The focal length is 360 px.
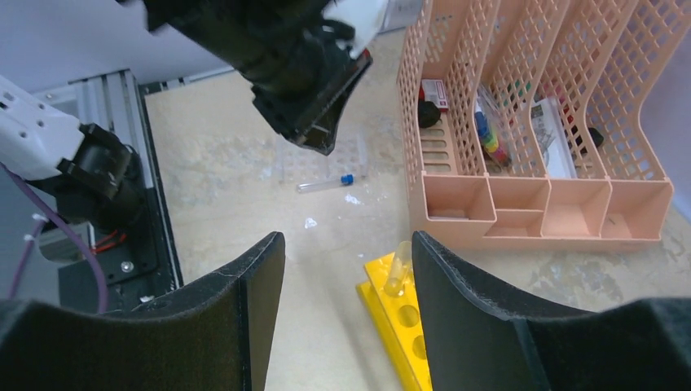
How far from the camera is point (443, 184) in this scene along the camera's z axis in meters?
0.45

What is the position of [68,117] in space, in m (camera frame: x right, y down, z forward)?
(-0.289, -0.085, 0.356)

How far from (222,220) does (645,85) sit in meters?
0.61

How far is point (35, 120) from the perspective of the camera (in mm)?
327

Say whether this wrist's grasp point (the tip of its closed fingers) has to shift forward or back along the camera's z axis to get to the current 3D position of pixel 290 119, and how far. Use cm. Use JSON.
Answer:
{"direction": "forward", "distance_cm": 13.6}

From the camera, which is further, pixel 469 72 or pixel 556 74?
pixel 556 74

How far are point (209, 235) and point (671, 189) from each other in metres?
0.60

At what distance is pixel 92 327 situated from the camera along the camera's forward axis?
0.04m

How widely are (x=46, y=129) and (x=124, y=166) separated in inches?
3.37

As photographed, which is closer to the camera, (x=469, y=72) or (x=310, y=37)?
(x=310, y=37)

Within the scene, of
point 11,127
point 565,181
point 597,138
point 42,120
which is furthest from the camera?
point 597,138

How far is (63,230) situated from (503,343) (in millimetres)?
528

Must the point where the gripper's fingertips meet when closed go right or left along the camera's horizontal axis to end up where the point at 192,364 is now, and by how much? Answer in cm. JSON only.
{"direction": "left", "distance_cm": 2.7}

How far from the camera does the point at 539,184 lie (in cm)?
44.8

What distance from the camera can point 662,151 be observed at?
1.794ft

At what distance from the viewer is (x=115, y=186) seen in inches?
15.59

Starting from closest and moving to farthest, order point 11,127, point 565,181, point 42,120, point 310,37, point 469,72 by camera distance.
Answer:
point 310,37, point 11,127, point 42,120, point 565,181, point 469,72

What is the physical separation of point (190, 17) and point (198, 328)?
193 mm

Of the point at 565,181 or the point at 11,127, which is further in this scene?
the point at 565,181

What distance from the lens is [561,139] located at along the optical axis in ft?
1.70

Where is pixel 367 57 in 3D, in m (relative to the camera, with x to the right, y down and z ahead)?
(0.013, -0.116, 0.284)

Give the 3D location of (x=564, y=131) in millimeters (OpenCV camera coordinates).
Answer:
(321, -106, 530)

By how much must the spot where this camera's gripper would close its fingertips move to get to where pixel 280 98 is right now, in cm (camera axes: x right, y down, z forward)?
(-5.5, -9.8, 13.3)

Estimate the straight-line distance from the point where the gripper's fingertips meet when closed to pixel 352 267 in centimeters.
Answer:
32.7

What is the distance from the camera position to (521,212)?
450 mm

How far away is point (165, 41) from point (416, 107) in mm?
461

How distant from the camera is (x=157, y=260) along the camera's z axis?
0.45 metres
